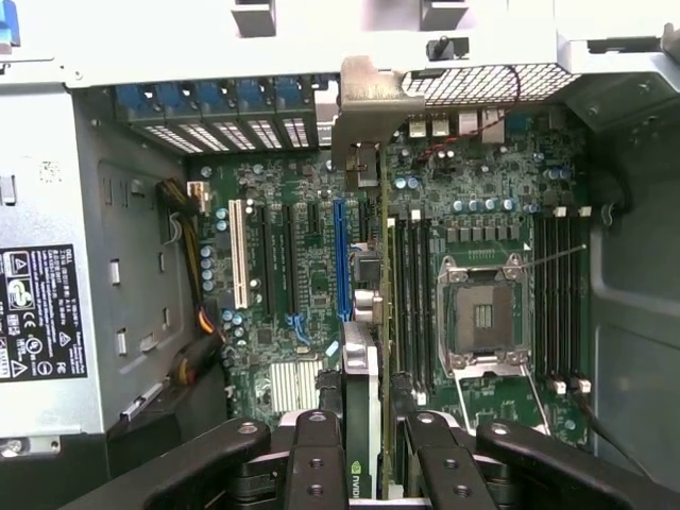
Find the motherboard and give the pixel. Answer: (x=499, y=213)
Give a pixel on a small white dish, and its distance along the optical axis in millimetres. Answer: small white dish not found
